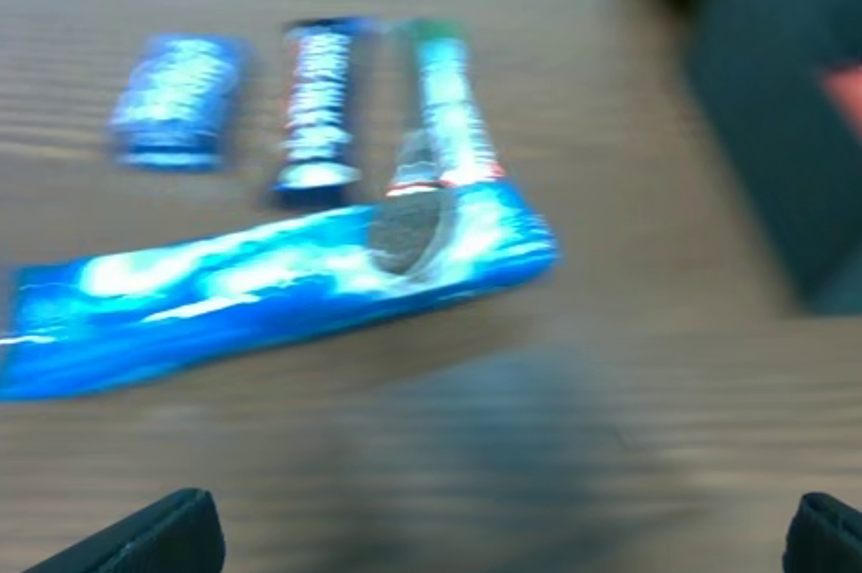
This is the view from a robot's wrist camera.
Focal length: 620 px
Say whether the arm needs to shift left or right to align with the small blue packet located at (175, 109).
left
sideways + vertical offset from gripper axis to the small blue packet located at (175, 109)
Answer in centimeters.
14.0 cm left and 3.2 cm up
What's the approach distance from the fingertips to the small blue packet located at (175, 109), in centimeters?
~20.7 cm
